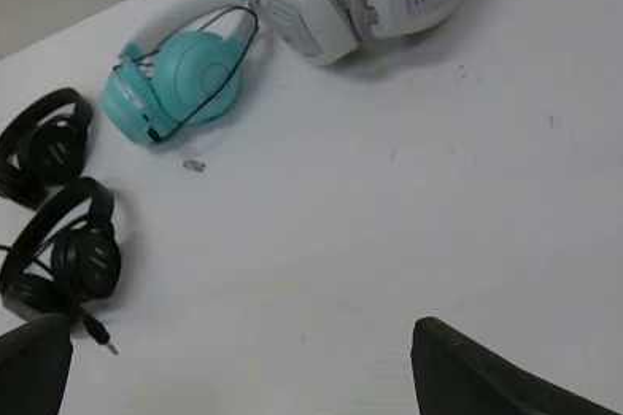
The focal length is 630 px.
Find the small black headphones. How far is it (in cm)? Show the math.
Location: (45, 140)
Opposite edges: (0, 194), (89, 105)
Apparent size = sqrt((89 - 0)^2 + (194 - 105)^2) = 126 px
Actual size ≈ 14.4 cm
Distance = focal length * actual size / apparent size = 630 * 14.4 / 126 = 72.0 cm
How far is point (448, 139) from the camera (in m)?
0.469
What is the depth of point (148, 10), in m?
0.776
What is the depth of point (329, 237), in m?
0.487
